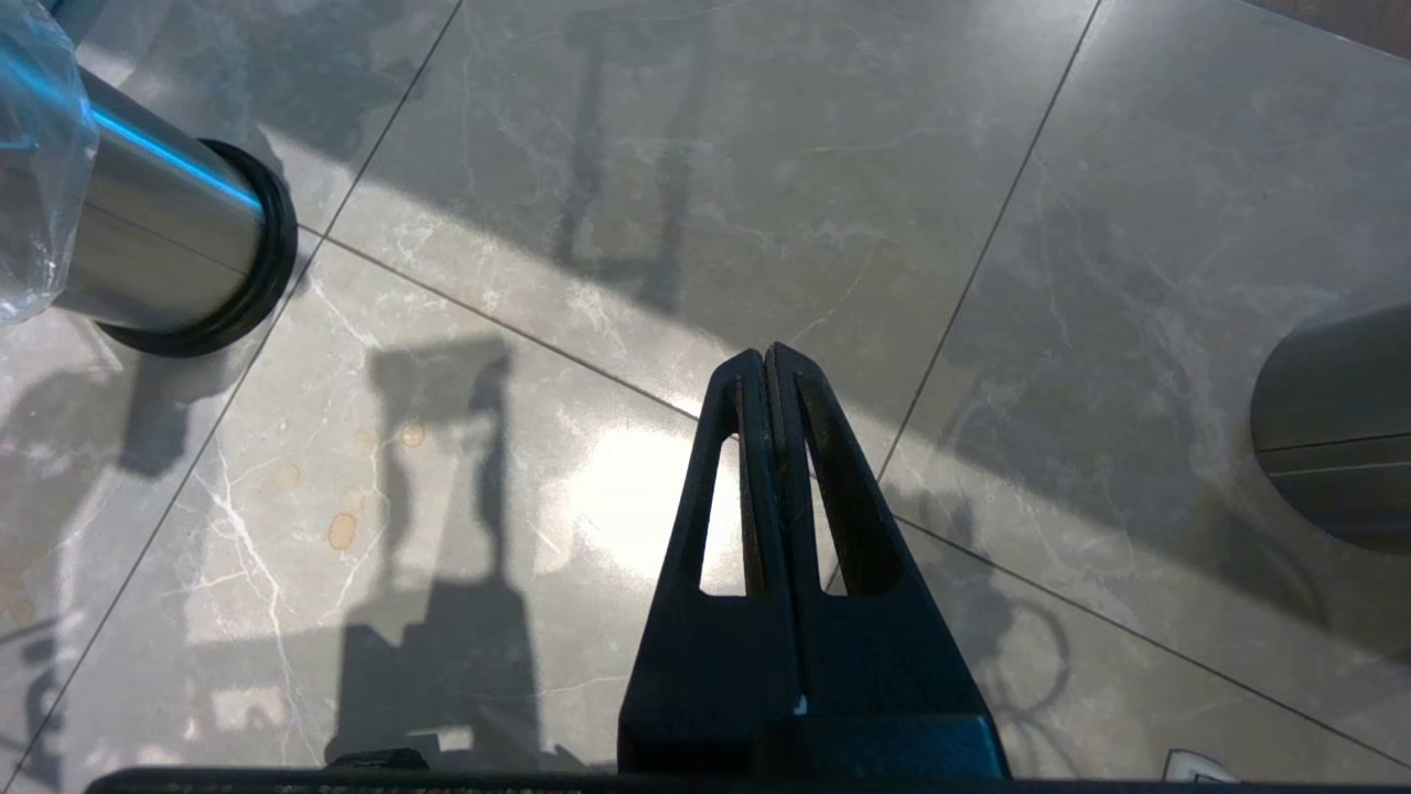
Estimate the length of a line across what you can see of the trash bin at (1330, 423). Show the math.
Actual size: about 18.2 cm
Edge pixels: (1330, 313), (1330, 532)
Size in pixels = 532 - 313 = 219 px
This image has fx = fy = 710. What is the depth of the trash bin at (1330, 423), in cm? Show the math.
Depth = focal length * actual size / size in pixels = 710 * 18.2 / 219 = 59.0 cm
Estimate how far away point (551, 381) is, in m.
0.661
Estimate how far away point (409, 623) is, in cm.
63.9
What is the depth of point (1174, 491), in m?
0.604
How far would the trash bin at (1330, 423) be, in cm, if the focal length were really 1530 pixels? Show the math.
Depth = focal length * actual size / size in pixels = 1530 * 18.2 / 219 = 127.2 cm
